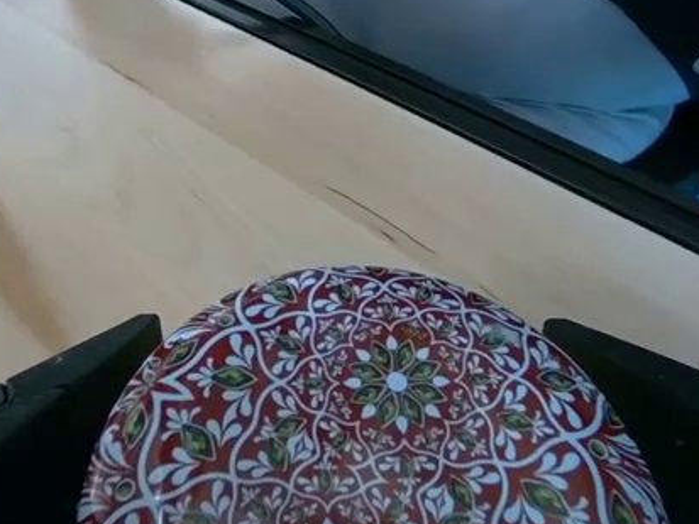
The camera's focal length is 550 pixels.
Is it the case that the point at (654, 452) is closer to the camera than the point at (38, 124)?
yes
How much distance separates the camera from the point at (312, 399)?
7.5 cm
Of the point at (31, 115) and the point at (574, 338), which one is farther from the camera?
the point at (31, 115)
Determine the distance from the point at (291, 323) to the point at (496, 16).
49.1 cm
